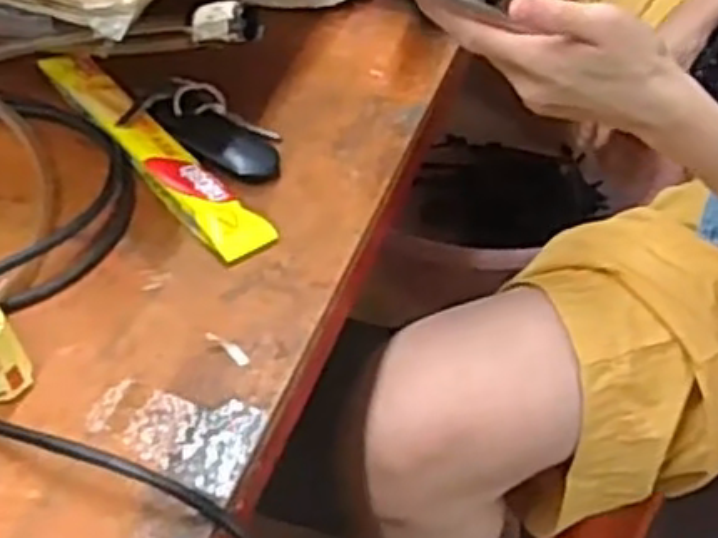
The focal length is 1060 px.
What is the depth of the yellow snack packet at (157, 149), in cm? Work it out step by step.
Edge pixels: (43, 58), (257, 252)
Actual span ~ 16.2 cm
Span in the image = sqrt((257 - 43)**2 + (252 - 58)**2) = 289 px
Depth = focal length * actual span / span in the image = 1060 * 16.2 / 289 = 59.4 cm
